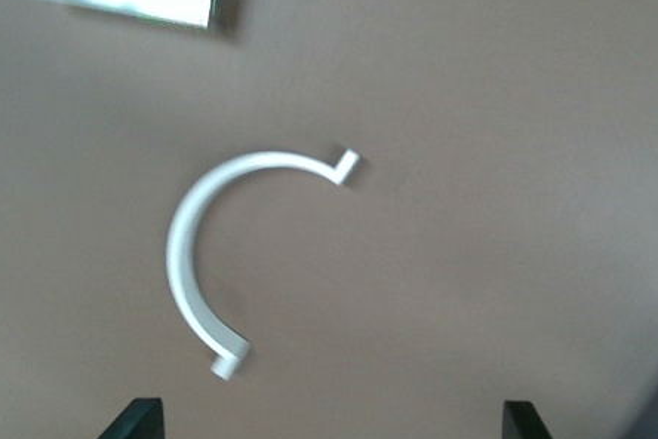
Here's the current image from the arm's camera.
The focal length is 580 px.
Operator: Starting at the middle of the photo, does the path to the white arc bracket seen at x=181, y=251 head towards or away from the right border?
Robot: Away from.
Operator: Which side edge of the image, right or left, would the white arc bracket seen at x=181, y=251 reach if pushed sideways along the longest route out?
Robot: Right.
